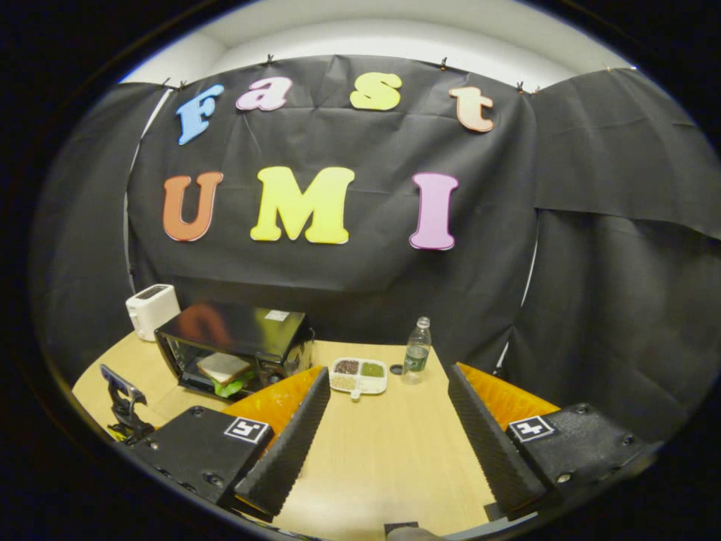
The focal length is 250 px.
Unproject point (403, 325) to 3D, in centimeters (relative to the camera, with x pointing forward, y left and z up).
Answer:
(84.8, -15.6, -22.9)

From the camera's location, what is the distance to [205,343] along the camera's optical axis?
1.335 ft

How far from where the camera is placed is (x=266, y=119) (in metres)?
0.680

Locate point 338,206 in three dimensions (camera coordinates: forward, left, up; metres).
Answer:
(0.783, 0.077, 0.245)

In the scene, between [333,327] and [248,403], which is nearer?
[248,403]

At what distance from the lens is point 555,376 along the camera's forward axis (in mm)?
536

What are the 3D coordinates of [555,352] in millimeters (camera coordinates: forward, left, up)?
(572, -660, -321)

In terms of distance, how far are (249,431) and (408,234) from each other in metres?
0.778

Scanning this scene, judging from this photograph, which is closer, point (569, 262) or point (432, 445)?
point (432, 445)

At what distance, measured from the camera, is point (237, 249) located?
78.2 cm

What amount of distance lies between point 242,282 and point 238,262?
81 millimetres

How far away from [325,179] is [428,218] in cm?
38.0

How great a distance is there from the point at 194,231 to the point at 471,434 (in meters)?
1.009

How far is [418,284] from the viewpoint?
818 millimetres

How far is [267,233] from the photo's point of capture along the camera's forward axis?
2.576ft

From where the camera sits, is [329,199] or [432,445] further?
[329,199]

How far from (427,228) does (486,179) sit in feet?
1.059

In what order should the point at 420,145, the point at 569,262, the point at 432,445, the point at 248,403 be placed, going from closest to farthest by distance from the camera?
1. the point at 248,403
2. the point at 432,445
3. the point at 569,262
4. the point at 420,145

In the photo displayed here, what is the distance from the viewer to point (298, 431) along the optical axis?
0.079 metres

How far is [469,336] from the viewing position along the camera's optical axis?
852 mm

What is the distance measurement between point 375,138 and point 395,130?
85 mm

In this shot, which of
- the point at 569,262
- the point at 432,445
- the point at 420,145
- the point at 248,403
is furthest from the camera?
the point at 420,145

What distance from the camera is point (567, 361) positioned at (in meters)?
0.506
